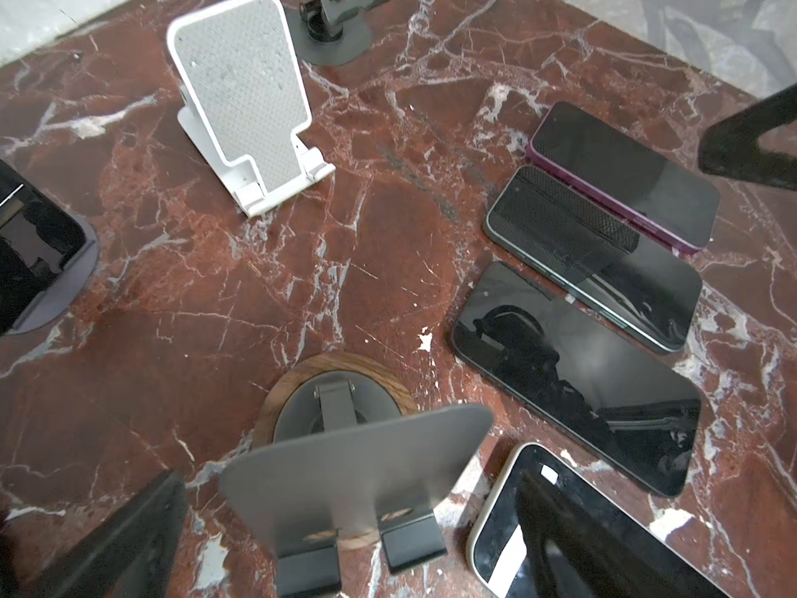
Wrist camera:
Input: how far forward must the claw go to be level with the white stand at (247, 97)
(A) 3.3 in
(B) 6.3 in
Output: B
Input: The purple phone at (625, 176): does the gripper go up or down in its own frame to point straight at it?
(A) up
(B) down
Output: A
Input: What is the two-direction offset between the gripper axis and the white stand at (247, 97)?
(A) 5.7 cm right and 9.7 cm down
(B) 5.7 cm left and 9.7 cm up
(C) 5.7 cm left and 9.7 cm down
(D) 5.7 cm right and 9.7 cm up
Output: B
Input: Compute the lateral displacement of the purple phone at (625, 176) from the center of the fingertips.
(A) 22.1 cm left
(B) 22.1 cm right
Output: B
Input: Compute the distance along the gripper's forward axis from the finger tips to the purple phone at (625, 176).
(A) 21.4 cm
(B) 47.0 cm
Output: A
